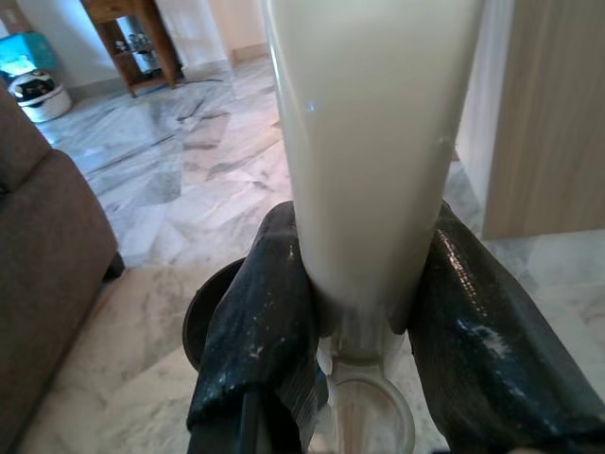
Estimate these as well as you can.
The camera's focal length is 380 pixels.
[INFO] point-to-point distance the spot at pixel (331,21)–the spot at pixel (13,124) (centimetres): 113.0
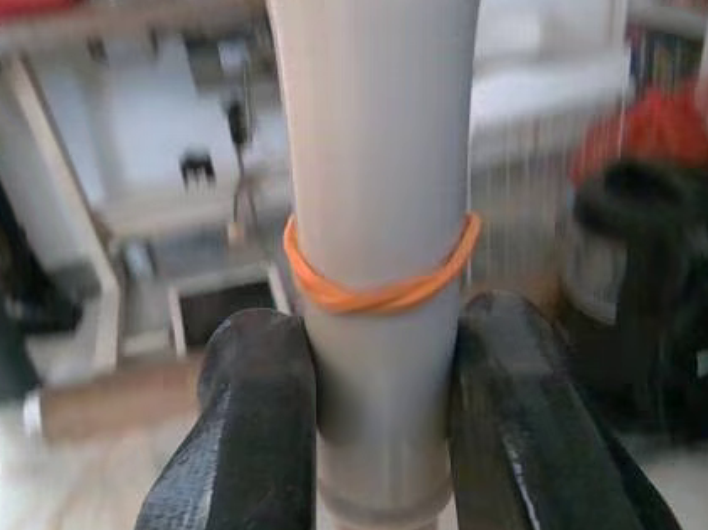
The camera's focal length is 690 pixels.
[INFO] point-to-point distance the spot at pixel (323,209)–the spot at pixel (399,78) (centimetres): 1.6
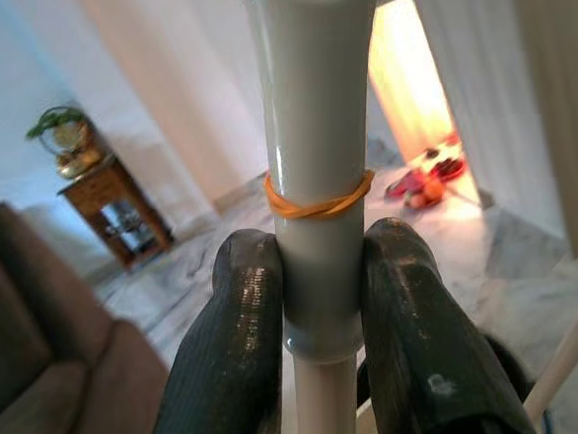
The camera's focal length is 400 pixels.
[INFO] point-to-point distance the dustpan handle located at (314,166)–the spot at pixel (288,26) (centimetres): 2.4
